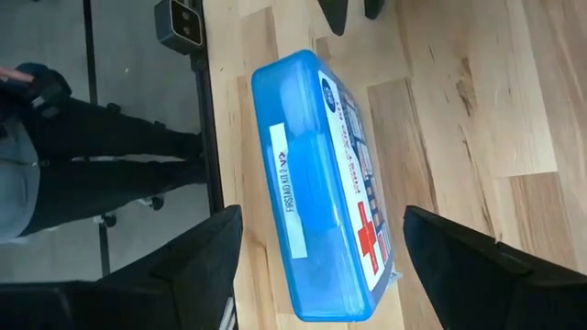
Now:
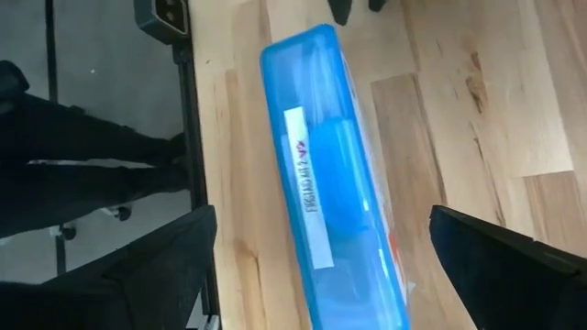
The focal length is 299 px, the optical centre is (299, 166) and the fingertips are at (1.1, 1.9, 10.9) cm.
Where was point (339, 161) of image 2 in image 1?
[313, 169]
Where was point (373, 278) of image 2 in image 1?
[340, 267]
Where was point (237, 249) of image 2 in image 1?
[248, 239]
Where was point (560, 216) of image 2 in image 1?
[543, 215]
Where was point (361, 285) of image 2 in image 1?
[331, 273]
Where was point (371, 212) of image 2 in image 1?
[340, 212]
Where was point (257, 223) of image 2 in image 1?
[265, 216]
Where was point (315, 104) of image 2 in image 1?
[295, 120]
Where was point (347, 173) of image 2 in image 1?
[318, 180]
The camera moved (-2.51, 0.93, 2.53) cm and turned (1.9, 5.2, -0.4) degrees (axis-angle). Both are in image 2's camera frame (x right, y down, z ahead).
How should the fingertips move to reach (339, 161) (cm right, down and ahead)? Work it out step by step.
Same point in image 1: (313, 169)
Lens distortion: small
Without the rotation = (313, 169) rotated by (-1.9, -5.2, 0.4) degrees = (286, 179)
Disparity in x = 286 - 339 = -53 px
Pixels from centre = 286 - 299 = -13 px
Depth = (focal length * move right - pixels from centre * move ahead) / disparity = (299 * (-2.51) - (-13) * 2.53) / (-53) = (-750.49 - (-32.89)) / (-53) = -717.6 / (-53) = 13.5 cm
Right of the camera = (x - centre x) * depth / focal length = (339 - 299) * 13.5 / 299 = 1.8 cm
Down from the camera = (y - centre y) * depth / focal length = (161 - 166) * 13.5 / 299 = -0.2 cm
Offset = (right, down, depth) - fingertips = (1.8, -0.2, 13.5) - (1.1, 1.9, 10.9) = (0.7, -2.1, 2.6) cm
Between the fingers? no
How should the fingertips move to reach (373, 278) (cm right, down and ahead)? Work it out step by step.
Same point in image 1: (340, 267)
Lens distortion: small
Without the rotation = (340, 267) rotated by (-1.9, -5.2, 0.4) degrees = (312, 277)
Disparity in x = 312 - 373 = -61 px
Pixels from centre = 312 - 299 = 13 px
Depth = (focal length * move right - pixels from centre * move ahead) / disparity = (299 * (-2.51) - 13 * 2.53) / (-61) = (-750.49 - 32.89) / (-61) = -783.38 / (-61) = 12.8 cm
Right of the camera = (x - centre x) * depth / focal length = (373 - 299) * 12.8 / 299 = 3.2 cm
Down from the camera = (y - centre y) * depth / focal length = (278 - 166) * 12.8 / 299 = 4.8 cm
Offset = (right, down, depth) - fingertips = (3.2, 4.8, 12.8) - (1.1, 1.9, 10.9) = (2.1, 2.9, 1.9) cm
Between the fingers? no
